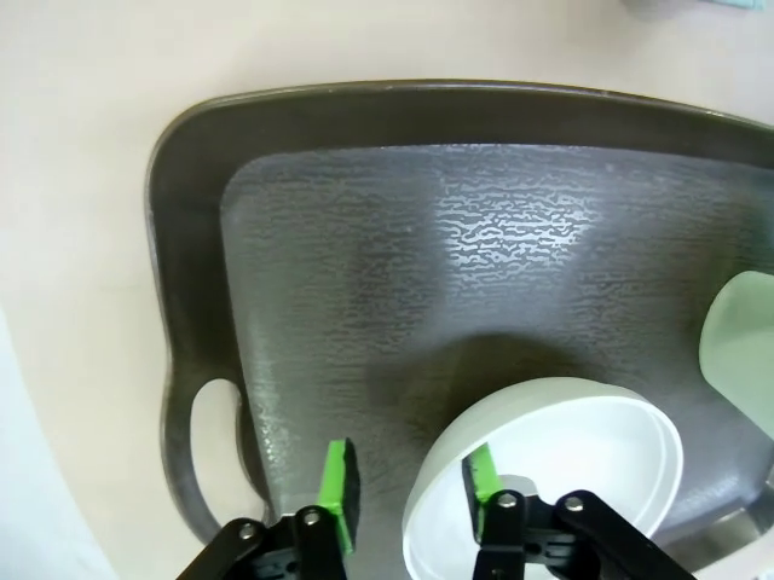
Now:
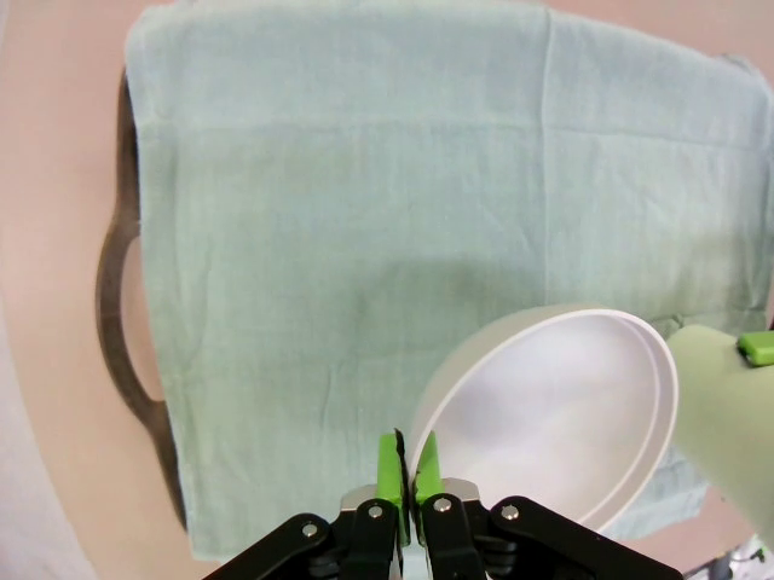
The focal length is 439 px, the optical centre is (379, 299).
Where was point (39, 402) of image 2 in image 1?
[103, 523]
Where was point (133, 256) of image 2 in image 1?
[201, 402]
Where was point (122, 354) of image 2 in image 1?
[197, 492]
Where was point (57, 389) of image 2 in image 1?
[123, 514]
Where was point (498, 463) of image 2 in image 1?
out of view
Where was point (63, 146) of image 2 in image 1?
[89, 268]
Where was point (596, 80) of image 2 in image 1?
[730, 179]
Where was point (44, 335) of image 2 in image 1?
[101, 468]
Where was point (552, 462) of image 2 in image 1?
out of view
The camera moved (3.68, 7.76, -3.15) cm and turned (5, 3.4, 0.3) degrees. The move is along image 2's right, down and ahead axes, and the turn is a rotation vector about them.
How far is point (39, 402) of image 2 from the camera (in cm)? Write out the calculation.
Match in image 1: (103, 523)
Lens distortion: too large to triangulate
Depth by eye ≈ 19.4 cm
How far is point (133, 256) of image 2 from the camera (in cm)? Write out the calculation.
Match in image 1: (201, 402)
Lens distortion: too large to triangulate
Depth by eye ≈ 19.0 cm
